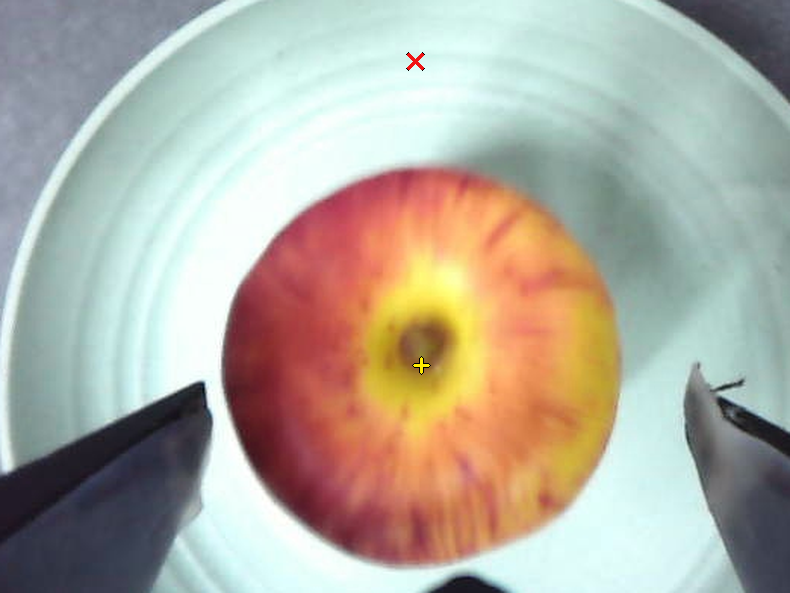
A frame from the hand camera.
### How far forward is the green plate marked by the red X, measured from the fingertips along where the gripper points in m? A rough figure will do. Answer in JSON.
{"result_m": 0.06}

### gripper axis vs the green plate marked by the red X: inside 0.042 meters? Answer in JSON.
{"result": false}

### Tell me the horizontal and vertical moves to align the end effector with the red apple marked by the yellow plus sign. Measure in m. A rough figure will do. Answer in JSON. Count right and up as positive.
{"right_m": -0.01, "up_m": 0.02}

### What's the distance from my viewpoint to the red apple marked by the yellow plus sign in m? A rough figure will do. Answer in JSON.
{"result_m": 0.11}

